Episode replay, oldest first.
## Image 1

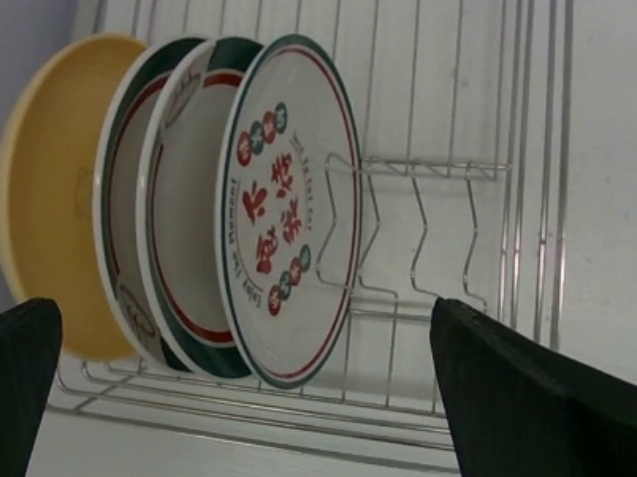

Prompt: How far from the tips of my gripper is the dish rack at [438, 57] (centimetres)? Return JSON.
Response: {"estimate_cm": 37.4}

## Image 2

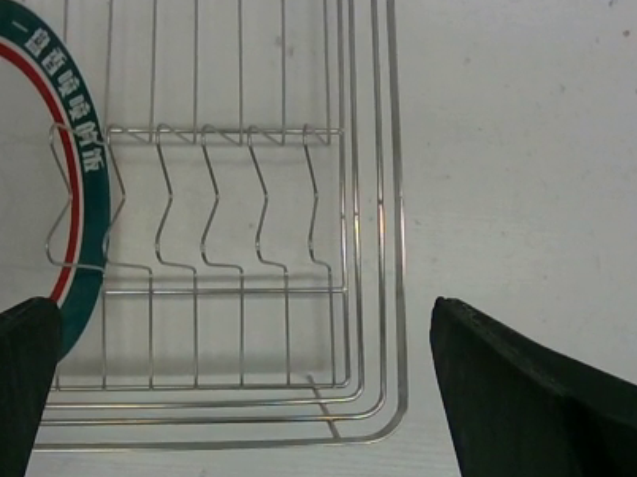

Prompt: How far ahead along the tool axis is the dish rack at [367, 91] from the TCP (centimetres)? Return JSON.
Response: {"estimate_cm": 28.8}

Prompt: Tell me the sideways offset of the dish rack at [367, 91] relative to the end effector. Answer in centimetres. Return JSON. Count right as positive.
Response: {"right_cm": 7.9}

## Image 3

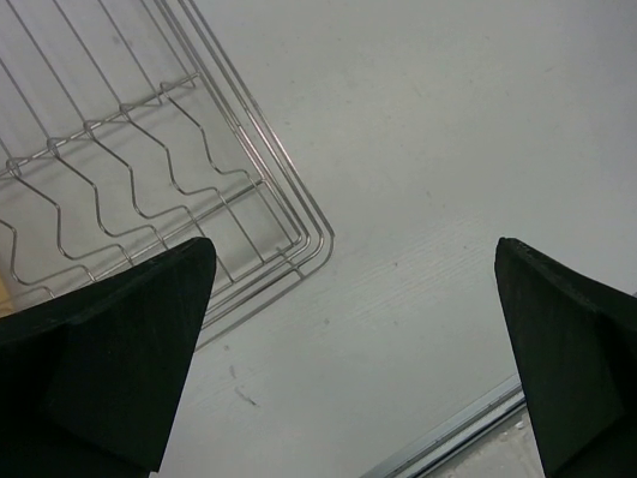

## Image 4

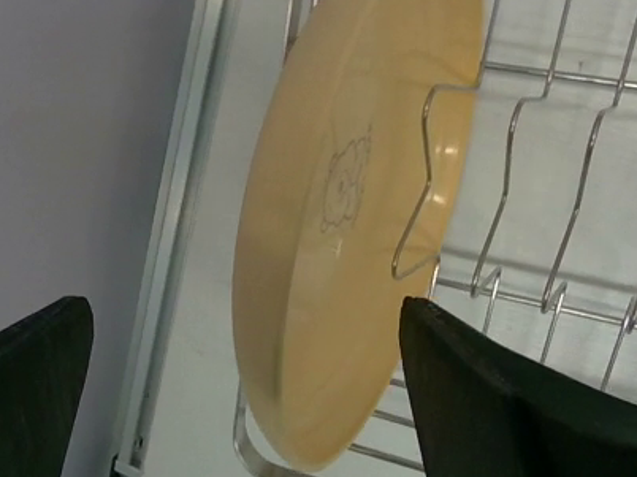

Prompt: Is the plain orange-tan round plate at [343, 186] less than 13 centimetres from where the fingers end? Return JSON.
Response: {"estimate": true}

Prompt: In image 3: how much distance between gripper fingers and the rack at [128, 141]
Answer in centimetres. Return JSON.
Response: {"estimate_cm": 33.5}

